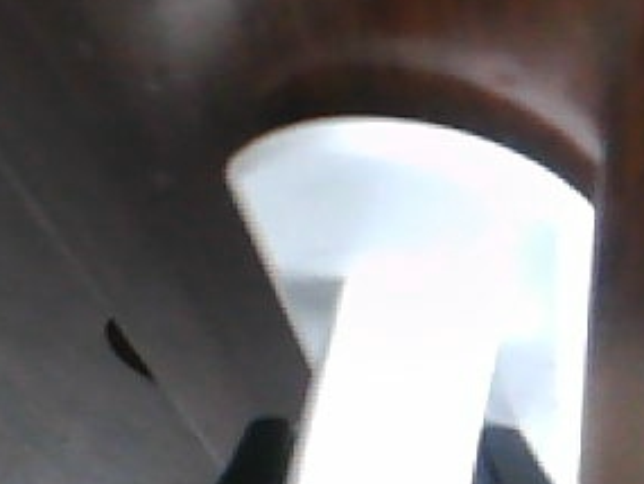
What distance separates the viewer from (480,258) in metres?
0.097

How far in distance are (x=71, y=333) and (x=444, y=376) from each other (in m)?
0.078

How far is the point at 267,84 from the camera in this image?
0.093m

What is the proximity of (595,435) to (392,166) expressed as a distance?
0.060 meters

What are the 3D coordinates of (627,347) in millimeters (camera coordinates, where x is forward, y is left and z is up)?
(114, -32, -11)

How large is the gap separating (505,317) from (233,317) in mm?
40

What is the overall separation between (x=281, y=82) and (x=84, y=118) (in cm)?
2.4

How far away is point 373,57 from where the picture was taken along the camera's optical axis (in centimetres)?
8.7

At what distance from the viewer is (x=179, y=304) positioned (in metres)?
0.133

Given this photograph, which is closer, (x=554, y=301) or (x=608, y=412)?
(x=554, y=301)

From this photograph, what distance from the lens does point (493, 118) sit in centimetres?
8.8

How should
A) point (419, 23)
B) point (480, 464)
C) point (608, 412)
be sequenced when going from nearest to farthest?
point (419, 23)
point (480, 464)
point (608, 412)

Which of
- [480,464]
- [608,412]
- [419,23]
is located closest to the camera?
[419,23]

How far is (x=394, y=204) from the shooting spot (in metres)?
0.094

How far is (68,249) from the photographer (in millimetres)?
133

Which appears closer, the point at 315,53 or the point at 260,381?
the point at 315,53

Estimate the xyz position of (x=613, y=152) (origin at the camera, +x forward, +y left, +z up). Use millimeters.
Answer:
(88, -23, 7)

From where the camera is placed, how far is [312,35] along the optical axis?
86 mm

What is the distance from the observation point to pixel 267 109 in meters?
0.095

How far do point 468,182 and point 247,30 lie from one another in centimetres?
2.2

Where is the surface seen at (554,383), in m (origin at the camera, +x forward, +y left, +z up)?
(0.110, -0.023, -0.014)
